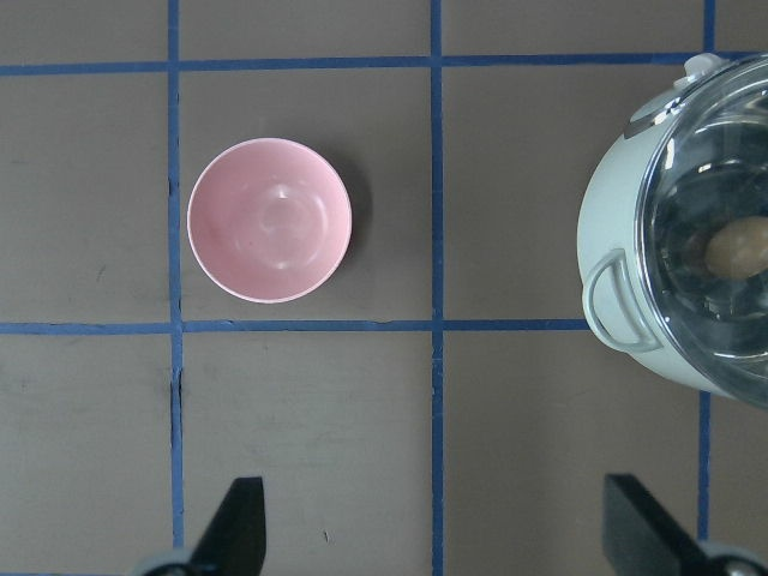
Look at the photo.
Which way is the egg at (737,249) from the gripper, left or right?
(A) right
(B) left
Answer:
(A)
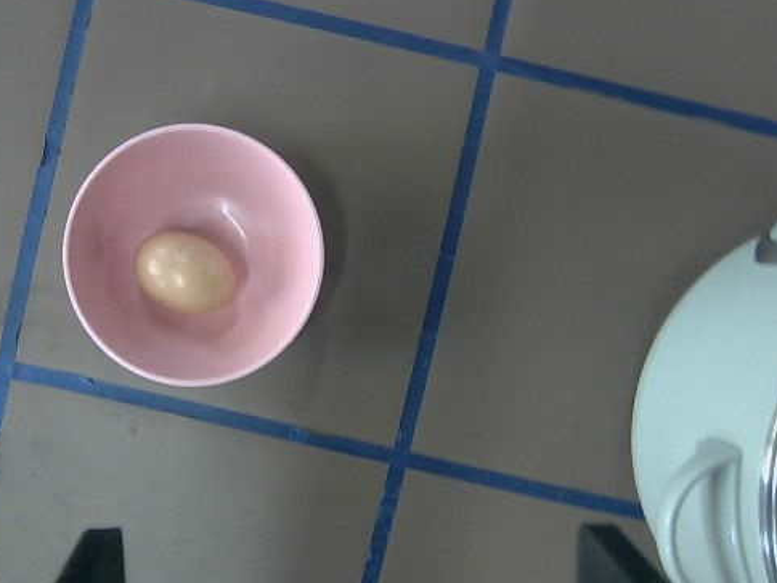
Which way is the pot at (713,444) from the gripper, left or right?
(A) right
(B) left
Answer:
(A)
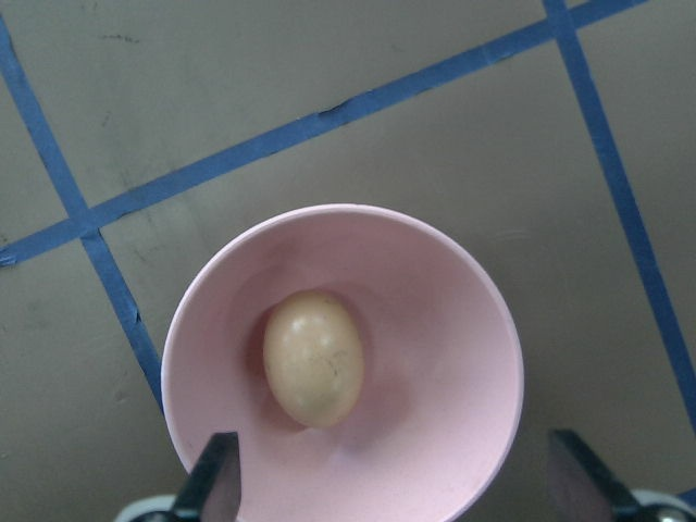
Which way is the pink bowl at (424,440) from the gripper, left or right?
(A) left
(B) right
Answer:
(B)
